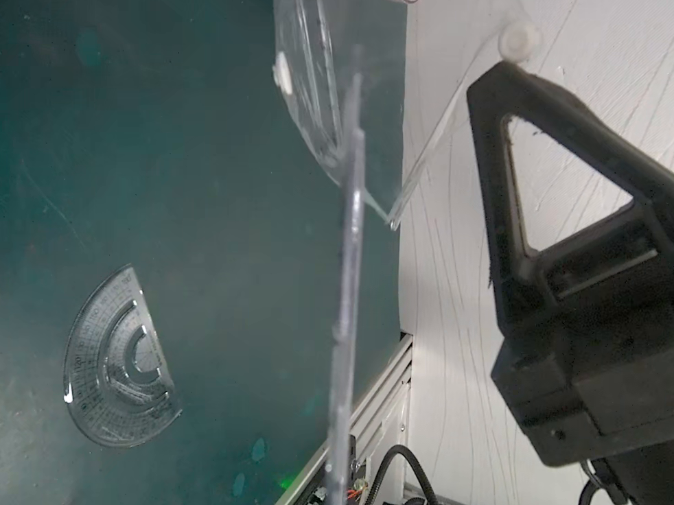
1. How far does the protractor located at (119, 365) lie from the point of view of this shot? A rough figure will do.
Depth: 24 cm.
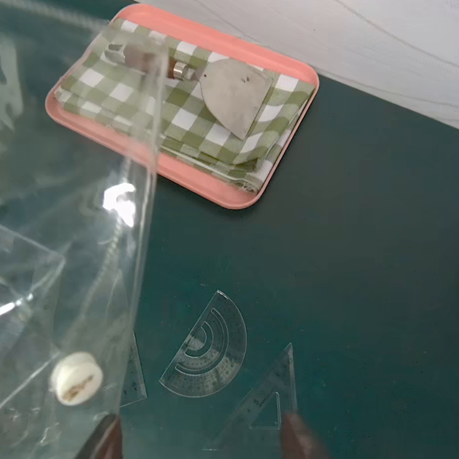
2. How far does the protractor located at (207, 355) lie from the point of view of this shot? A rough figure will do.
Depth: 33 cm.
